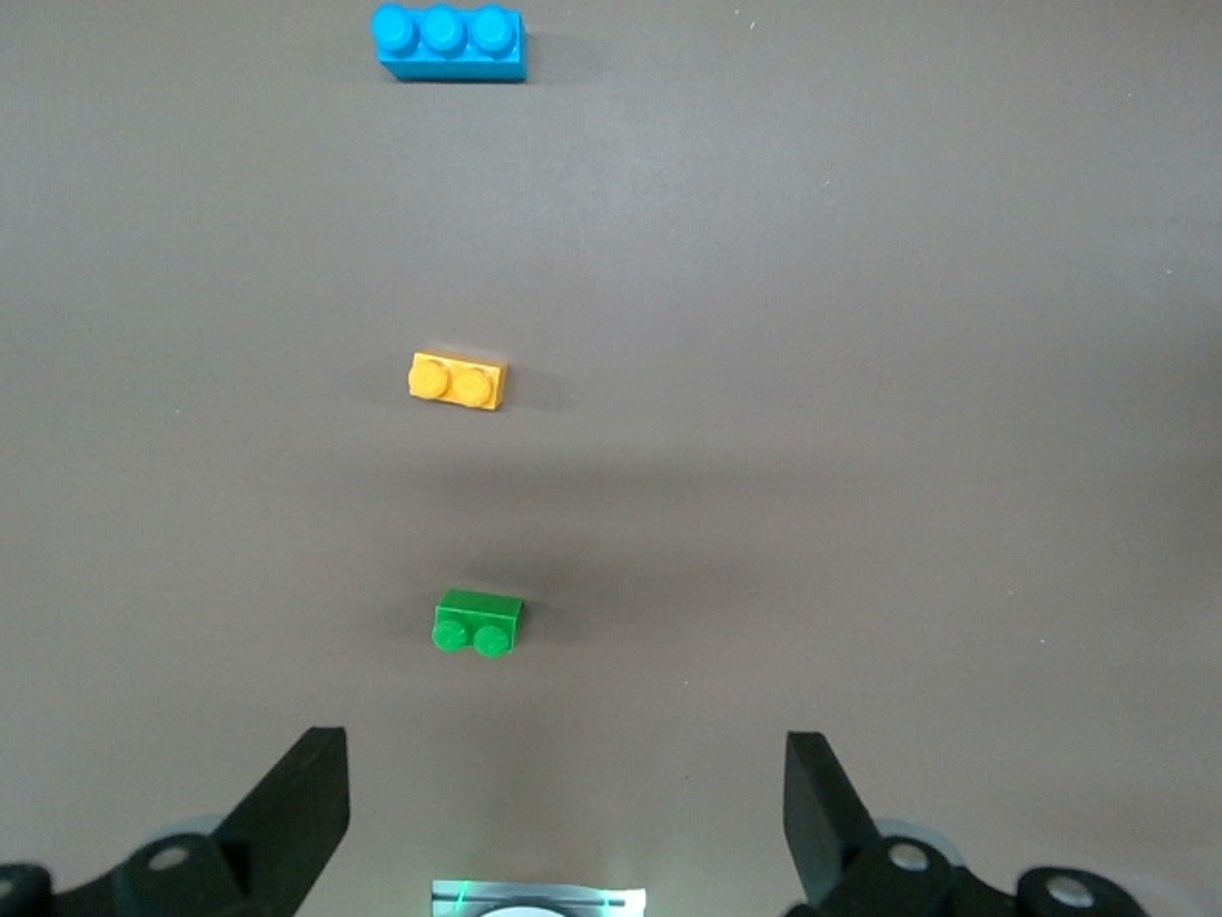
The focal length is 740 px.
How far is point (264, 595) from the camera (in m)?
0.613
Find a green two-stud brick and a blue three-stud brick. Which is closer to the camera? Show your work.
Green two-stud brick: pixel (472, 619), depth ≈ 57.4 cm
Blue three-stud brick: pixel (443, 42), depth ≈ 47.0 cm
Compare the depths: 47.0 < 57.4
Answer: blue three-stud brick
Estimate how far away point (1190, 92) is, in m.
0.523
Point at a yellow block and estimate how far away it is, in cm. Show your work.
Location: (443, 377)
Edge pixels: (410, 372), (502, 387)
Apparent span = √((502 − 410)² + (387 − 372)²) = 93 px
Actual span ≈ 6.6 cm
Distance = focal length × actual span / apparent span = 740 × 6.6 / 93 = 52.5 cm
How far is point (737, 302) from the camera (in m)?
0.557
